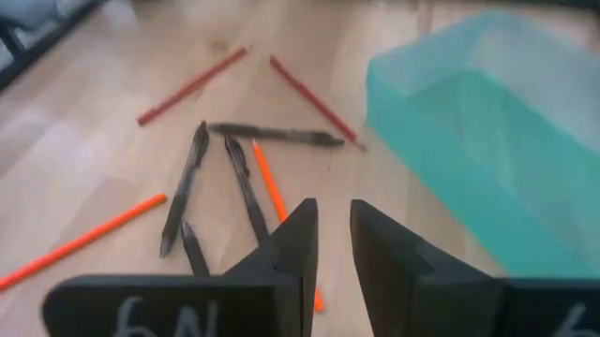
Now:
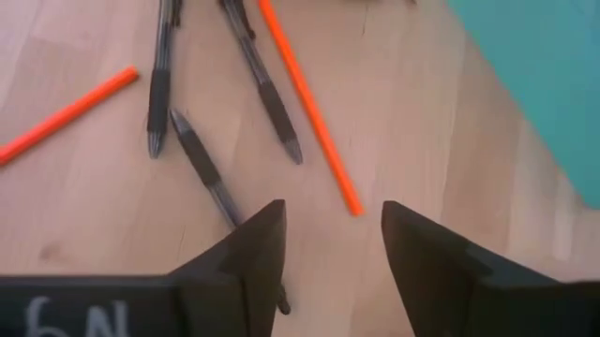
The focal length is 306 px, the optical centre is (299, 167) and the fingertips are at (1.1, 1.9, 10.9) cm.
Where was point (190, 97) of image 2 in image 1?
[198, 214]
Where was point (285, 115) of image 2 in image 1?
[264, 227]
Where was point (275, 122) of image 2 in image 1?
[256, 231]
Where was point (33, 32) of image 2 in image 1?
[107, 172]
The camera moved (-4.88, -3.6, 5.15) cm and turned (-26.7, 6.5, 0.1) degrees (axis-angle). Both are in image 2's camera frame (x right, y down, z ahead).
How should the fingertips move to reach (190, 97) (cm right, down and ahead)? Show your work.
In image 1: (198, 214)
Lens distortion: small
Corrected for the turn = (198, 214) rotated by (26.7, -6.5, -0.1) degrees = (152, 67)
Disparity in x = 152 - 190 = -38 px
Pixels from centre = 152 - 299 = -147 px
Depth = (focal length * move right - pixels from centre * move ahead) / disparity = (306 * (-4.88) - (-147) * 5.15) / (-38) = (-1493.28 - (-757.05)) / (-38) = -736.23 / (-38) = 19.4 cm
Right of the camera = (x - centre x) * depth / focal length = (190 - 299) * 19.4 / 306 = -6.9 cm
Down from the camera = (y - centre y) * depth / focal length = (97 - 167) * 19.4 / 306 = -4.4 cm
From the fingertips = (right, down, depth) - fingertips = (-6.9, -4.4, 19.4) - (1.1, 1.9, 10.9) = (-8.0, -6.3, 8.5) cm
Would the fingertips close on that exact spot? no
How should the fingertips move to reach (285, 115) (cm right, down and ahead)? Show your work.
In image 1: (264, 227)
Lens distortion: small
Corrected for the turn = (264, 227) rotated by (26.7, -6.5, -0.1) degrees = (227, 81)
Disparity in x = 227 - 285 = -58 px
Pixels from centre = 227 - 299 = -72 px
Depth = (focal length * move right - pixels from centre * move ahead) / disparity = (306 * (-4.88) - (-72) * 5.15) / (-58) = (-1493.28 - (-370.8)) / (-58) = -1122.48 / (-58) = 19.4 cm
Right of the camera = (x - centre x) * depth / focal length = (285 - 299) * 19.4 / 306 = -0.9 cm
Down from the camera = (y - centre y) * depth / focal length = (115 - 167) * 19.4 / 306 = -3.3 cm
From the fingertips = (right, down, depth) - fingertips = (-0.9, -3.3, 19.4) - (1.1, 1.9, 10.9) = (-2.0, -5.2, 8.5) cm
Would the fingertips close on that exact spot? no
